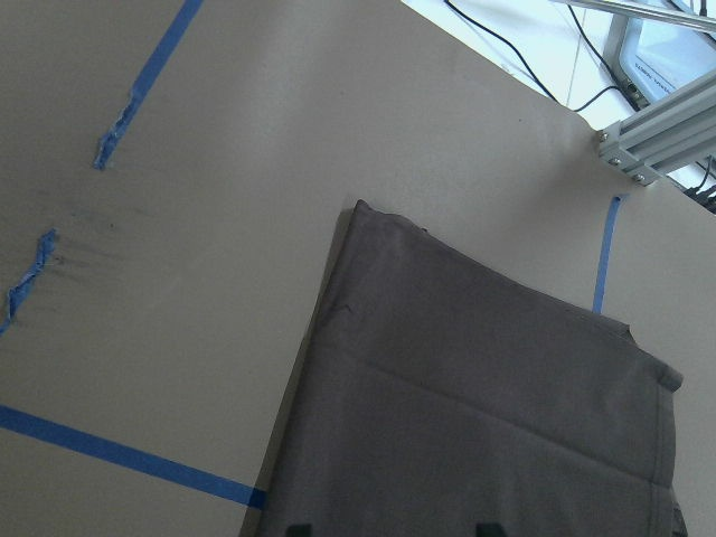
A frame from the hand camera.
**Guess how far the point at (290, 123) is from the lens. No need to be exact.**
37 centimetres

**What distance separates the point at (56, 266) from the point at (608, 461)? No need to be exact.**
42 centimetres

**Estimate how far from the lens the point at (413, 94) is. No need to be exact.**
43 centimetres

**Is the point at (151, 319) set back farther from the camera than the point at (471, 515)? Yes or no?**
no

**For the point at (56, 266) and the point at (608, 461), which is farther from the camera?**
the point at (608, 461)

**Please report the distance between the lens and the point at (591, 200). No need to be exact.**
49 centimetres

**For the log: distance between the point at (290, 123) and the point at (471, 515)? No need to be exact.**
30 centimetres

